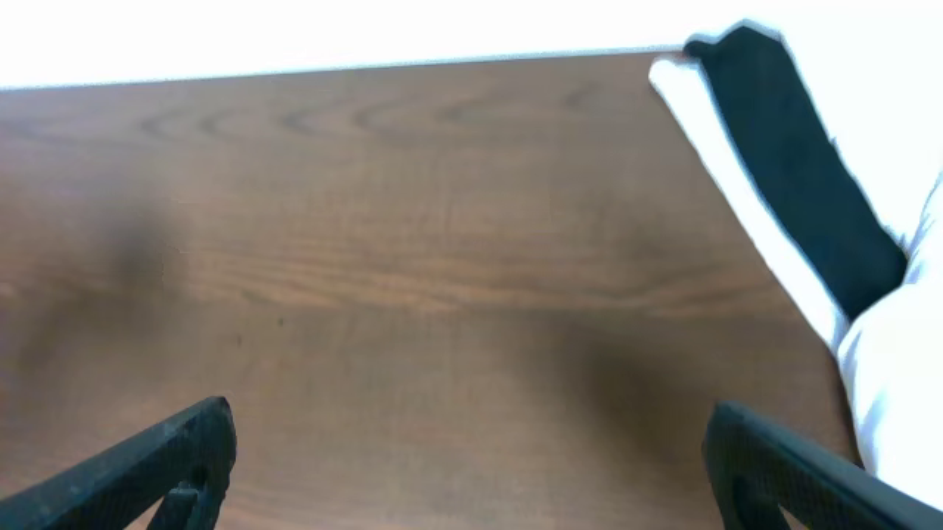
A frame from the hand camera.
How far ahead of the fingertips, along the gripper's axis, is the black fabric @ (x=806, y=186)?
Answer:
31.3 cm
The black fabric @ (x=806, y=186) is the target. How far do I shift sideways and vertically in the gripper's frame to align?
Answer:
27.8 cm to the right, then 3.4 cm down
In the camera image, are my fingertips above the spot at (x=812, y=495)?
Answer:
yes
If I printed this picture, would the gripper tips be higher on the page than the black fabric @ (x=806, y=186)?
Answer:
no
